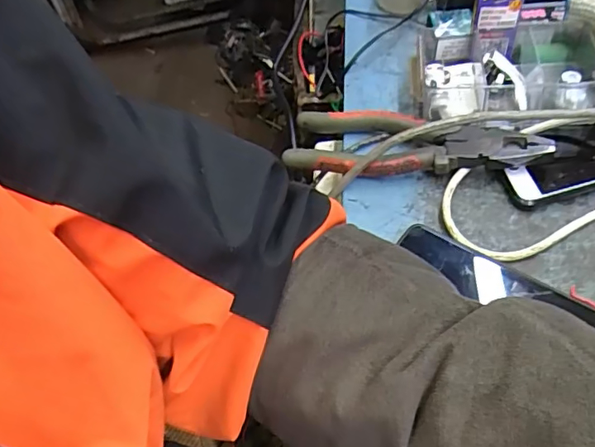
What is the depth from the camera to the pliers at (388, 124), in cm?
39.8
